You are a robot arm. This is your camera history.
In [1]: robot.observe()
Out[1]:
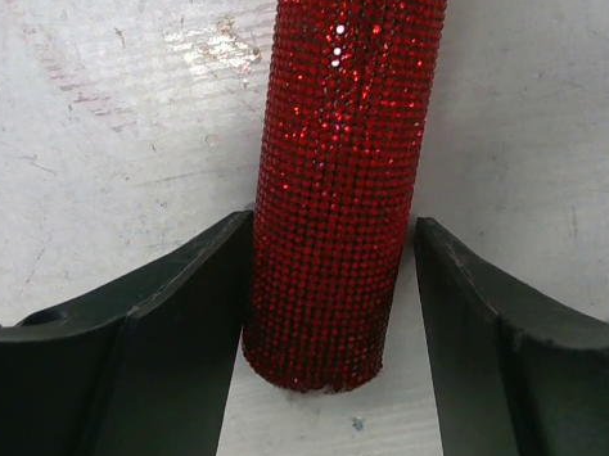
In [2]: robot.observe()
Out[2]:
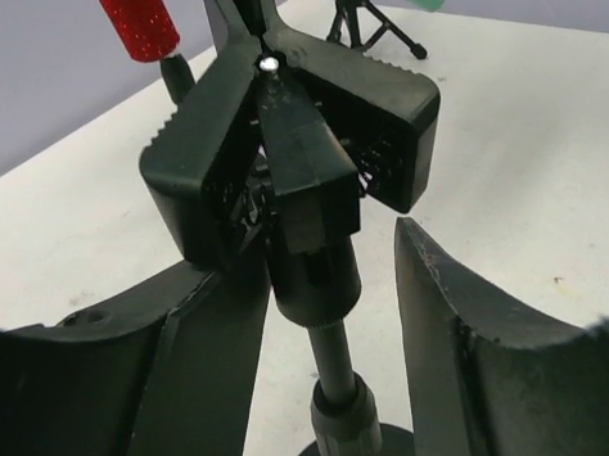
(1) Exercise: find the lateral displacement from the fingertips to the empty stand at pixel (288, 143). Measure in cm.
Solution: 0.6 cm to the left
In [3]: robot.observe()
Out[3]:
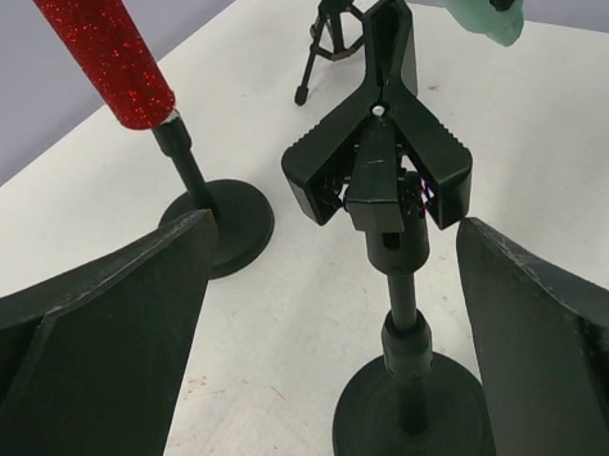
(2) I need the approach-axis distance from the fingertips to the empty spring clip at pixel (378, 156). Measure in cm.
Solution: 1.1 cm
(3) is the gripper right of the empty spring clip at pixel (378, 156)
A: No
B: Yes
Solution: A: No
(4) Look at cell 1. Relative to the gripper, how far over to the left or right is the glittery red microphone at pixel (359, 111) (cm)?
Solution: 0.7 cm to the right
